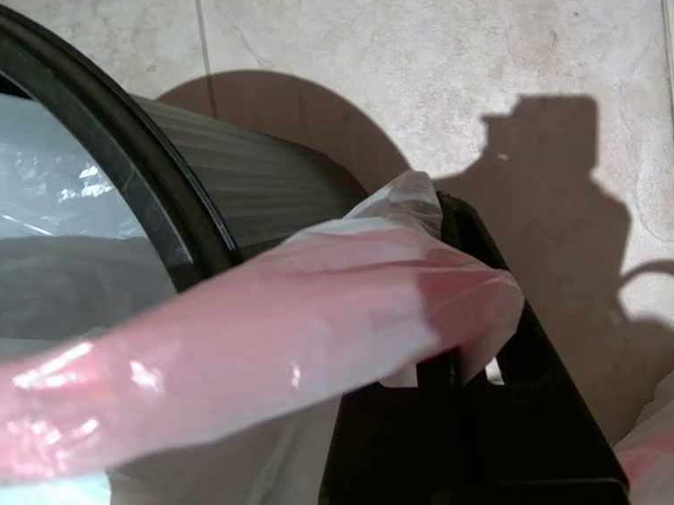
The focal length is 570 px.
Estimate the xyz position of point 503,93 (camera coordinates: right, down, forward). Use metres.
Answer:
(0.107, -0.103, 0.357)

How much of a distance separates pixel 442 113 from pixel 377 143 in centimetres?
4.8

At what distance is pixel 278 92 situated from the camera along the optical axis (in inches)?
15.93

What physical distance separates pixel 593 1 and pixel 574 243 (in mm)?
151

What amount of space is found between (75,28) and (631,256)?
0.434 meters

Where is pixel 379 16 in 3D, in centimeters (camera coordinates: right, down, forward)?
(2.8, -15.9, 37.6)

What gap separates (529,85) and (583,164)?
0.061 metres

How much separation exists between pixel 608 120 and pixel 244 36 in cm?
25.3

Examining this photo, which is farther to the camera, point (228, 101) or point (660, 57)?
point (228, 101)

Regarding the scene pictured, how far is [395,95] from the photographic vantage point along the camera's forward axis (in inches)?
14.93

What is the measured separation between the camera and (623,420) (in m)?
0.355

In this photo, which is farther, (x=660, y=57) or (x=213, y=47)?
(x=213, y=47)

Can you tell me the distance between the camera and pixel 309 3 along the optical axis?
39.0 cm

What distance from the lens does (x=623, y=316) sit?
349 mm

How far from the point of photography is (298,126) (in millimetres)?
403

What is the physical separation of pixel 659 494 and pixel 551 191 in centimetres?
18.2

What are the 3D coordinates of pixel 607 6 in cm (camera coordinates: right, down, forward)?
(16.6, -15.2, 33.2)

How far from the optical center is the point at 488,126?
1.190 ft

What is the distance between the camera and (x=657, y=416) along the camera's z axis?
0.319 metres

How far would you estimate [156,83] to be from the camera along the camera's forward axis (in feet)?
1.420
